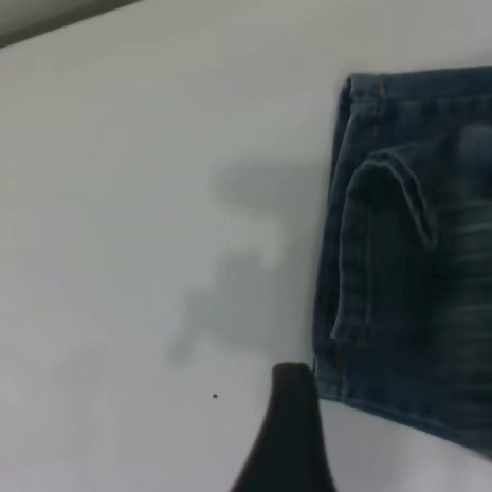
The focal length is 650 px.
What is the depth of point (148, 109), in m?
0.388
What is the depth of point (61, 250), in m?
0.387
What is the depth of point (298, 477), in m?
0.087
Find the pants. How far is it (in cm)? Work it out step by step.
Position in the image: (443, 265)
Endpoints: (436, 71), (436, 435)
Size in pixels = 435 - 71 = 364 px
Actual size ~ 20.1 cm
Depth = focal length * actual size / size in pixels = 650 * 20.1 / 364 = 35.9 cm
